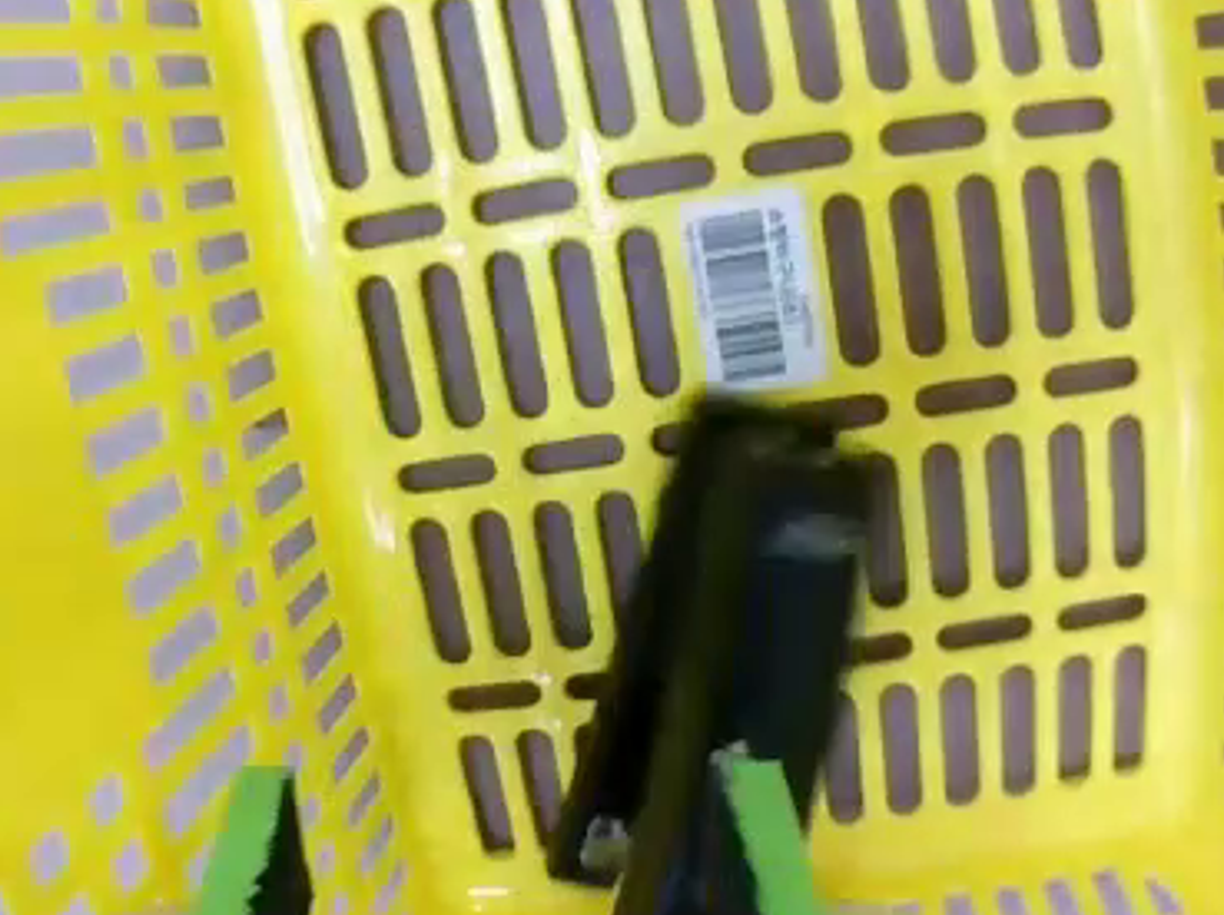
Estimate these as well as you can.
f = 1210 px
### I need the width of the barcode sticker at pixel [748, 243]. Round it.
Looks like 2 centimetres.

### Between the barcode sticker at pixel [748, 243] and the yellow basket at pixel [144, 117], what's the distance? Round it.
It's about 12 centimetres.

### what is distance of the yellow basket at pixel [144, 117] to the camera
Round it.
It's 20 centimetres away.

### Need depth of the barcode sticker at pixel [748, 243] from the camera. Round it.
Looks like 23 centimetres.

